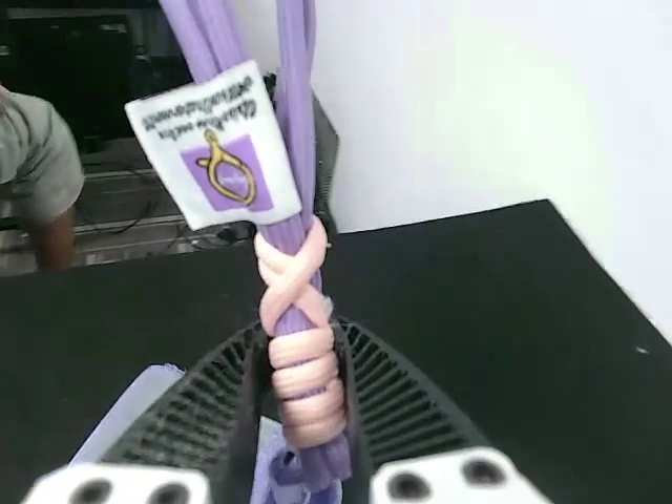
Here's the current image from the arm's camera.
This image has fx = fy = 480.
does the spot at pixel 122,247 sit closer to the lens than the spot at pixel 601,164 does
No
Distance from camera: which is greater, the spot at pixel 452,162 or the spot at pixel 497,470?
The spot at pixel 452,162
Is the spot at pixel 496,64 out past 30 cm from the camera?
Yes
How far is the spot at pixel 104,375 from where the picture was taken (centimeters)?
32.9 cm
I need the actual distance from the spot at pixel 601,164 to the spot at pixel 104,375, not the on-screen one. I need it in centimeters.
44.8 cm
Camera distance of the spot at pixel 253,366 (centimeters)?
10.6 cm
